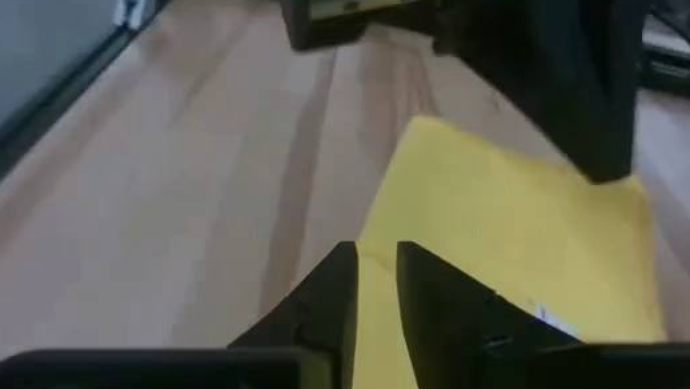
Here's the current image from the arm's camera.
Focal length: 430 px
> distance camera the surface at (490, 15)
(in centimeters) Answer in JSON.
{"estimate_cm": 14.6}
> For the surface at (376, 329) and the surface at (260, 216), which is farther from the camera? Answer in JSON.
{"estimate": "surface at (260, 216)"}
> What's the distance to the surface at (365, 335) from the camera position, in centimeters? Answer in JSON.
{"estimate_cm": 17.5}
